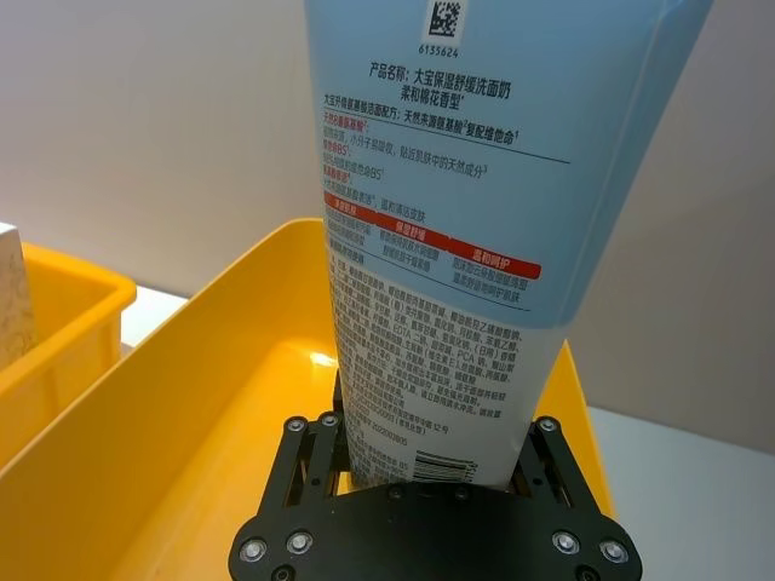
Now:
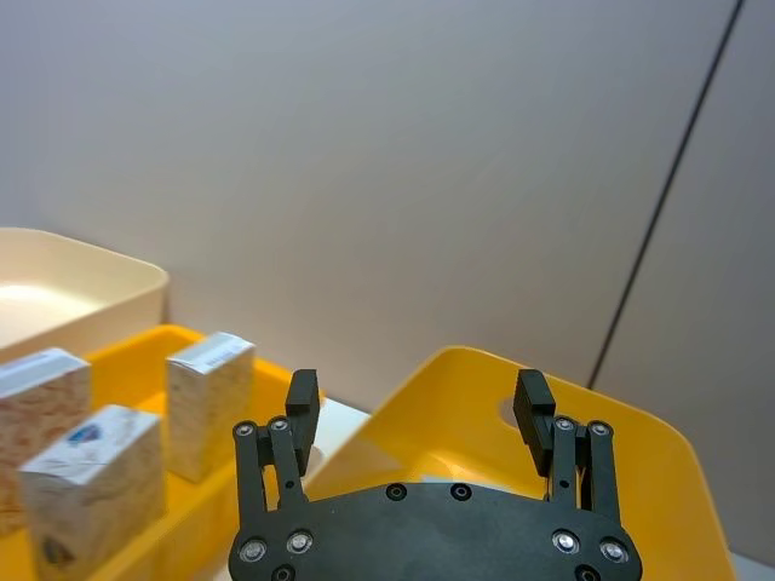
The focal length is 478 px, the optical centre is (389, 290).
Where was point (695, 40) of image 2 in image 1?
out of view
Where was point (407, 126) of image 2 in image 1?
out of view
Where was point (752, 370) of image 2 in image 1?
[611, 229]
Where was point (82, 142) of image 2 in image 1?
out of view
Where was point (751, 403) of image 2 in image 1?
[607, 262]
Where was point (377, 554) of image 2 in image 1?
moved
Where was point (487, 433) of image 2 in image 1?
hidden
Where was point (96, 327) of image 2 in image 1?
out of view
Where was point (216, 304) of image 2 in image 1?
out of view
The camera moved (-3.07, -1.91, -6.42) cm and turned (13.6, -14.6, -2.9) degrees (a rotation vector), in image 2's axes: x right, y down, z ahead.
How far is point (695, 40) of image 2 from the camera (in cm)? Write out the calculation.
Match in image 1: out of view, so can't triangulate
Estimated depth: about 33.7 cm
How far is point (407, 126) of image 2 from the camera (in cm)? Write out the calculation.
Match in image 1: out of view, so can't triangulate
Estimated depth: about 41.8 cm
